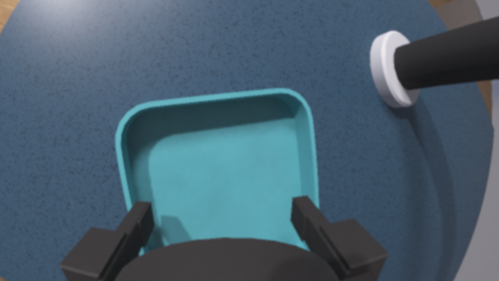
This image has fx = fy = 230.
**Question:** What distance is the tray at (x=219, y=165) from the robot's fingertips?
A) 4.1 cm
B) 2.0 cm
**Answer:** A

